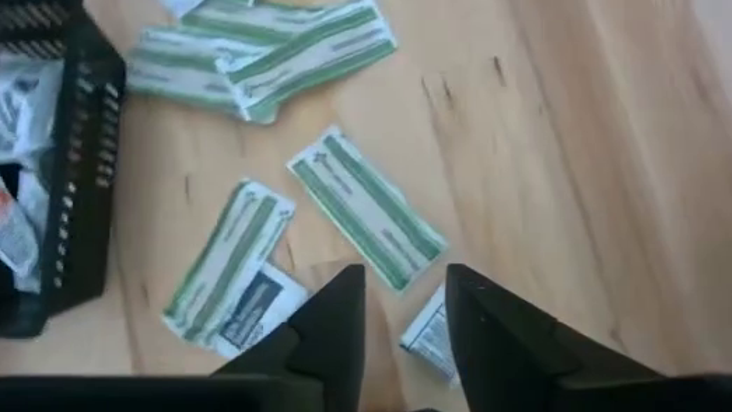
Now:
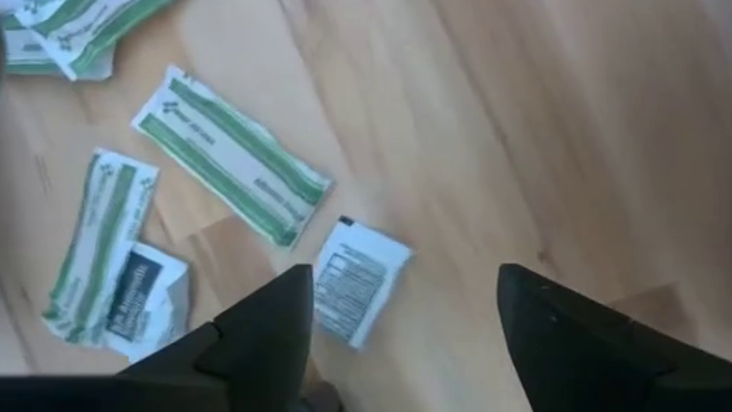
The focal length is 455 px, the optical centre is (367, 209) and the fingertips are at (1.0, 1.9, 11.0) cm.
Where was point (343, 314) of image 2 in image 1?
[447, 355]
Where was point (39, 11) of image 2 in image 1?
[235, 62]
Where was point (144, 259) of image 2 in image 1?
[267, 279]
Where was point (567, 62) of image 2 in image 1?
[650, 188]
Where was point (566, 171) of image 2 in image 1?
[639, 271]
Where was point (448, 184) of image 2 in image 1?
[543, 264]
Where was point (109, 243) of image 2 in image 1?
[242, 259]
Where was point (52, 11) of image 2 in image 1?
[244, 64]
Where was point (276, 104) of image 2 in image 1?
[410, 173]
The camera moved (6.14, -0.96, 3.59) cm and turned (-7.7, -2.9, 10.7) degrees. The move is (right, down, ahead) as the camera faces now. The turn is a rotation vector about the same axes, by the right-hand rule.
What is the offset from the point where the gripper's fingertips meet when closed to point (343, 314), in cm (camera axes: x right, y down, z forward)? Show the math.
Same point in image 1: (447, 355)
Lens distortion: small
Corrected for the turn = (447, 355) rotated by (7.7, 2.9, -10.7) degrees = (488, 273)
Parallax in x = 488 - 343 = 145 px
Pixels from centre = 488 - 367 = 121 px
Depth = (focal length * move right - pixels from centre * move ahead) / parallax = (455 * 6.14 - 121 * 3.59) / 145 = (2793.7 - 434.39) / 145 = 2359.31 / 145 = 16.3 cm
Right of the camera = (x - centre x) * depth / focal length = (343 - 367) * 16.3 / 455 = -0.9 cm
Down from the camera = (y - centre y) * depth / focal length = (314 - 209) * 16.3 / 455 = 3.8 cm
From the fingertips = (right, down, depth) - fingertips = (-0.9, 3.8, 16.3) - (1.0, 1.9, 11.0) = (-1.9, 1.9, 5.3) cm
Between the fingers? no
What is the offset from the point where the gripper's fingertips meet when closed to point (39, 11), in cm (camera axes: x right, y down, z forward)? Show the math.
Same point in image 1: (235, 62)
Lens distortion: small
Corrected for the turn = (235, 62) rotated by (7.7, 2.9, -10.7) degrees = (222, 21)
Parallax in x = 222 - 39 = 183 px
Pixels from centre = 222 - 367 = -145 px
Depth = (focal length * move right - pixels from centre * move ahead) / parallax = (455 * 6.14 - (-145) * 3.59) / 183 = (2793.7 - (-520.55)) / 183 = 3314.25 / 183 = 18.1 cm
Right of the camera ~ -13.2 cm
Down from the camera ~ -7.9 cm
From the fingertips = (right, down, depth) - fingertips = (-13.2, -7.9, 18.1) - (1.0, 1.9, 11.0) = (-14.2, -9.8, 7.1) cm
Between the fingers? no
